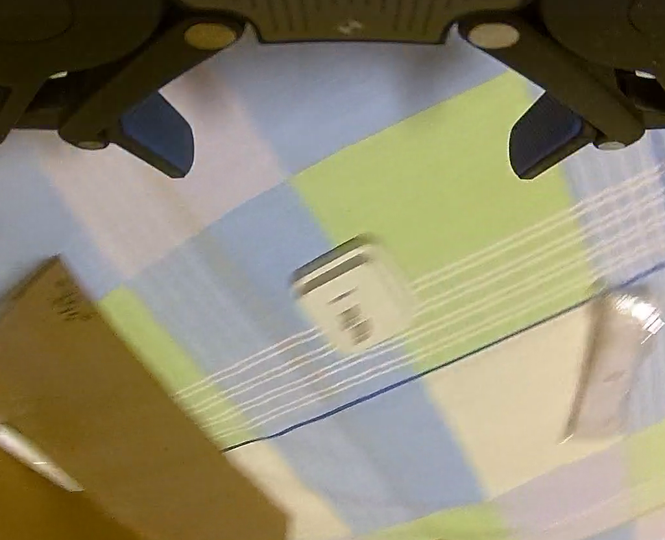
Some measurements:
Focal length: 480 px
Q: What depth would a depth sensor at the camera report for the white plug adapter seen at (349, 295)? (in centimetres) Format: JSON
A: {"result_cm": 28.3}
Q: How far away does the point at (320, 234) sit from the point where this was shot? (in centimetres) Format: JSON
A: {"result_cm": 29.7}
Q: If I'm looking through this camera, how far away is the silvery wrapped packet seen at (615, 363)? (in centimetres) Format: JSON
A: {"result_cm": 30.8}
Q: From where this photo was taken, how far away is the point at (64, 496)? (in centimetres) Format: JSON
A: {"result_cm": 42.0}
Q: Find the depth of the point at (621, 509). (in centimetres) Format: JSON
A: {"result_cm": 41.6}
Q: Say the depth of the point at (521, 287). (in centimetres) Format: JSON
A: {"result_cm": 30.6}
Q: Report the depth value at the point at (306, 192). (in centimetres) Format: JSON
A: {"result_cm": 28.5}
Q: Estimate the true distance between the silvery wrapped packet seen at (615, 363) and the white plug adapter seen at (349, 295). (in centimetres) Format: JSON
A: {"result_cm": 20.6}
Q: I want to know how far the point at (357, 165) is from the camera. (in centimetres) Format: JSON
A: {"result_cm": 27.4}
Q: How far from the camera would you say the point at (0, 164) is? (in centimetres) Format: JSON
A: {"result_cm": 28.3}
